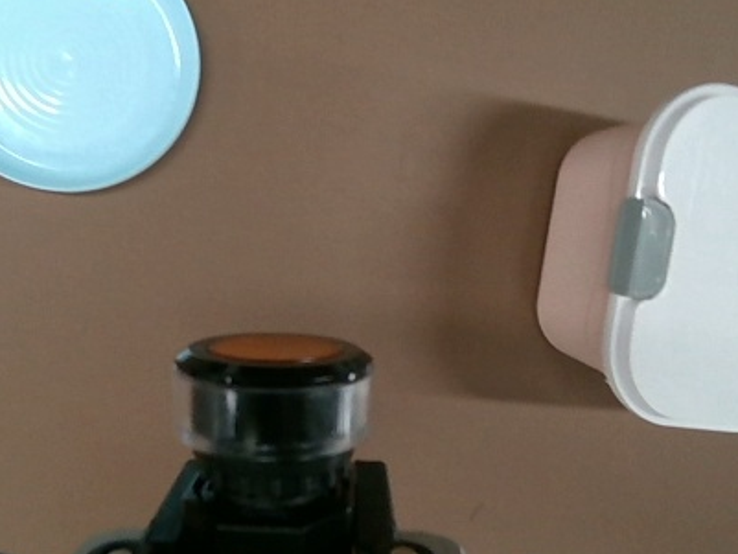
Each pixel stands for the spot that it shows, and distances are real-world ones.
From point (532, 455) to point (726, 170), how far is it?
0.301m

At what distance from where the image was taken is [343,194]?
0.574m

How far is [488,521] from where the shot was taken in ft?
2.145

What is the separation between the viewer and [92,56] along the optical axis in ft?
1.620

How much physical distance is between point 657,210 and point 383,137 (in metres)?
0.216

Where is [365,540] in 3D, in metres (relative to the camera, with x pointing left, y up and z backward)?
(0.001, -0.046, -0.126)

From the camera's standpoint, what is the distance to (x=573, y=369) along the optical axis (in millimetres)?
660

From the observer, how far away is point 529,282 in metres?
0.636

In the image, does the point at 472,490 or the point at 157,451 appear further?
the point at 472,490

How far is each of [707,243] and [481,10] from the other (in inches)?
10.20

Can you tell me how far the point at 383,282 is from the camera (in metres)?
0.594

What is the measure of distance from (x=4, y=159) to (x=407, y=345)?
1.127 ft

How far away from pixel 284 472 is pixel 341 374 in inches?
0.77

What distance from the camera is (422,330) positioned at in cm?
61.0

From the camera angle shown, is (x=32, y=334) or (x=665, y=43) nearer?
(x=32, y=334)

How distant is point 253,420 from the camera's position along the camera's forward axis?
4.85 inches

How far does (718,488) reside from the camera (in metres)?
0.732

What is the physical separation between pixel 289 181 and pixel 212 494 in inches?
17.29

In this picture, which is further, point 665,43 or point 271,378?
point 665,43

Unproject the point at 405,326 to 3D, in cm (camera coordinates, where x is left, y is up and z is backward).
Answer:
(-3.0, -4.1, -60.5)

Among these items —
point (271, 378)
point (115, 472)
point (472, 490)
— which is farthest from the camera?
point (472, 490)

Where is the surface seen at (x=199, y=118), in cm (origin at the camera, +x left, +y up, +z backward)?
(12.8, 12.0, -53.1)

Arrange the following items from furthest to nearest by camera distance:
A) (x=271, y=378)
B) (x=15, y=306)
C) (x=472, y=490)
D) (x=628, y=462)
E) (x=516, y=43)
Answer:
(x=628, y=462) > (x=472, y=490) > (x=516, y=43) > (x=15, y=306) > (x=271, y=378)
